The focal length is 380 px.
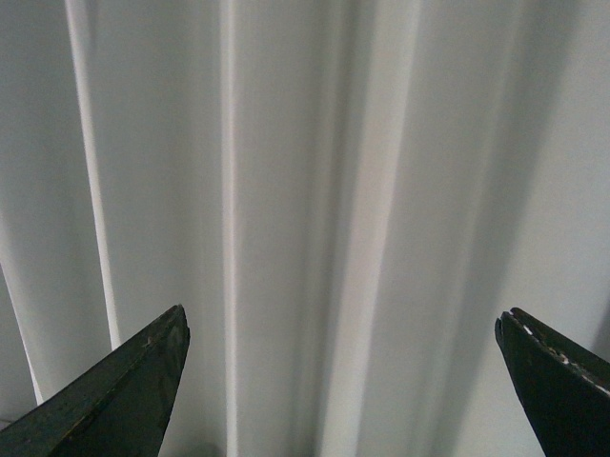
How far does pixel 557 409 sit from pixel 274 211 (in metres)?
0.343

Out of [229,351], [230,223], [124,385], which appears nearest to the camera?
[124,385]

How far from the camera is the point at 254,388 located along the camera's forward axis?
0.479m

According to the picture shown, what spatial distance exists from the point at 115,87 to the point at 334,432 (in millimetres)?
483

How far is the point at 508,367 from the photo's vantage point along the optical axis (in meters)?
0.094

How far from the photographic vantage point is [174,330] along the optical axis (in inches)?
3.59

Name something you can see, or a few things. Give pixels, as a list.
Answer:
- white pleated curtain (305,190)

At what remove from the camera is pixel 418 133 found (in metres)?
0.350

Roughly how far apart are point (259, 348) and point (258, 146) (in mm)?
244

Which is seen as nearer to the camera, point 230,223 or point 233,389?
point 230,223

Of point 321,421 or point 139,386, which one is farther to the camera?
point 321,421

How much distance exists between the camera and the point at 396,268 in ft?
1.292

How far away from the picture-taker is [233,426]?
490mm

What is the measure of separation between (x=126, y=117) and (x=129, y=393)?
379 millimetres

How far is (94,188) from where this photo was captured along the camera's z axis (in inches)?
15.93

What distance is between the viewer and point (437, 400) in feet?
1.508

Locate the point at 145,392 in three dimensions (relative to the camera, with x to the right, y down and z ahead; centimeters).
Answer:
(-3.4, 3.4, 7.9)

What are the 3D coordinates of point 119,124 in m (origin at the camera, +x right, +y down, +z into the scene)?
(-0.191, -0.112, 0.388)
